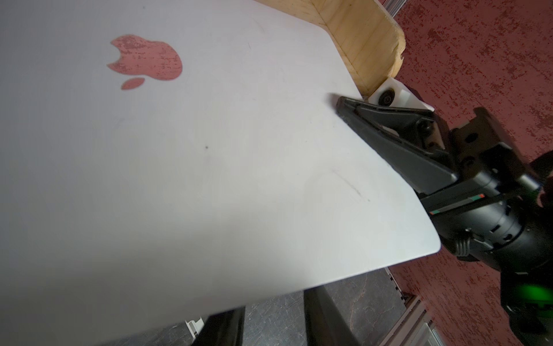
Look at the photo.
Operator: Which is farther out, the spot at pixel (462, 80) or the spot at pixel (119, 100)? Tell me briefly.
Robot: The spot at pixel (462, 80).
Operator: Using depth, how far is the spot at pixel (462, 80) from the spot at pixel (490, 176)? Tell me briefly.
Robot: Approximately 52.8 cm.
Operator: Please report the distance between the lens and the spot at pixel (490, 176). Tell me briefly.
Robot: Approximately 10.7 cm.
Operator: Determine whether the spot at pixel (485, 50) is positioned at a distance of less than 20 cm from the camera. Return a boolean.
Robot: false
